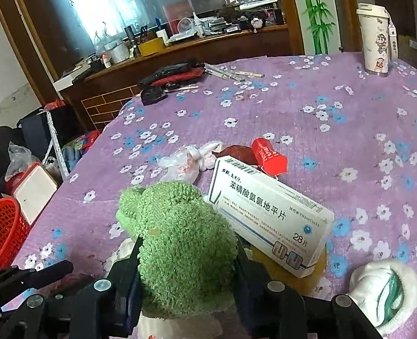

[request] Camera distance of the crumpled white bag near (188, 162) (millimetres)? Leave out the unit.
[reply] 277
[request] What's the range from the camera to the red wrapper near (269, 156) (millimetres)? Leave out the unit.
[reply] 198
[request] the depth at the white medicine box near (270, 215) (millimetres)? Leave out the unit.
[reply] 159
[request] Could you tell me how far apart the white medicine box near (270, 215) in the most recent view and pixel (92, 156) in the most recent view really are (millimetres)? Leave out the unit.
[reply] 413
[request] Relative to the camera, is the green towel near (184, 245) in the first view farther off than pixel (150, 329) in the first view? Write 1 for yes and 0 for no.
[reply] 0
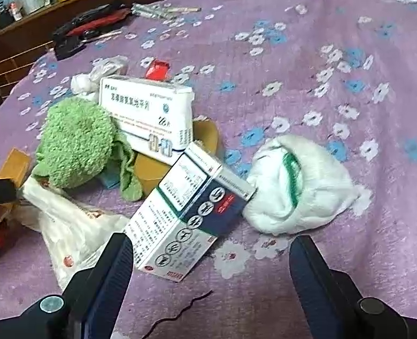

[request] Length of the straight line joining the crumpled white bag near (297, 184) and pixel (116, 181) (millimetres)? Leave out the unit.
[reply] 159
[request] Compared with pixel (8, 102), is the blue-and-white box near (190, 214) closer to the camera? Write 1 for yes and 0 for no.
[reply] 1
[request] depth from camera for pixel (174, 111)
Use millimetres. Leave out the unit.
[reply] 207
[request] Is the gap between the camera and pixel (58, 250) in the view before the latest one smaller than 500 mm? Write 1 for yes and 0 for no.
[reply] 1
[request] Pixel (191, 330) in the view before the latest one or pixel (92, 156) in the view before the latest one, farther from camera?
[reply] pixel (92, 156) in the view before the latest one
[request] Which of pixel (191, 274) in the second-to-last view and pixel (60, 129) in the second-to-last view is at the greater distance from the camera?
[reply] pixel (60, 129) in the second-to-last view
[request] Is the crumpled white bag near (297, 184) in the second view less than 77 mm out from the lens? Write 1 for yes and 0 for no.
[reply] 0
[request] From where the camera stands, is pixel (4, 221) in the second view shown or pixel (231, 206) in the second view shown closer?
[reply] pixel (231, 206) in the second view shown
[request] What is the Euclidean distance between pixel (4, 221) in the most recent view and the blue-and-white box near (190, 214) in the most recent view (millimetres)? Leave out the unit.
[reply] 189
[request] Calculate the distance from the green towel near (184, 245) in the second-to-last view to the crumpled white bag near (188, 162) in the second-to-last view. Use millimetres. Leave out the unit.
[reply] 190
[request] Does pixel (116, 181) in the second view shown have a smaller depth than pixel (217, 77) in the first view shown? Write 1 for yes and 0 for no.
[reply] 1
